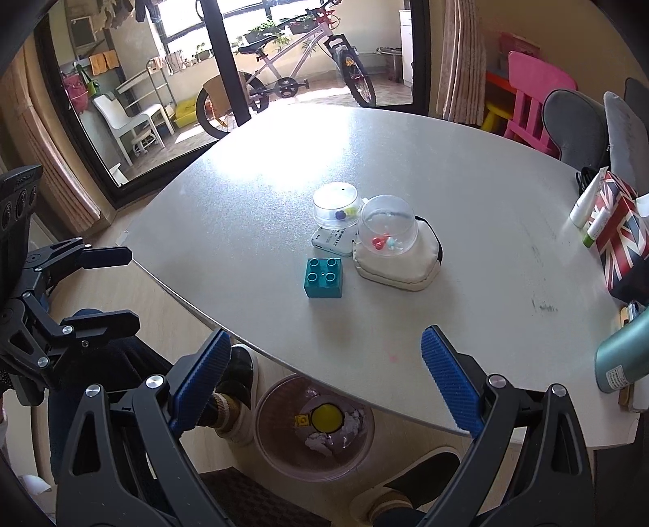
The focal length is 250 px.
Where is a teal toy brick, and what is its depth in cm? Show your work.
Position in the image: (323, 277)
Endpoints: (323, 258), (323, 297)
Span in the image = 297 - 258 = 39 px
Physical span ≈ 3.5 cm
Distance = focal length * physical span / span in the image = 250 * 3.5 / 39 = 22.4 cm
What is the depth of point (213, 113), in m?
1.32
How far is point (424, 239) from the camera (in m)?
0.23
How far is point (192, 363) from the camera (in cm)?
8.1
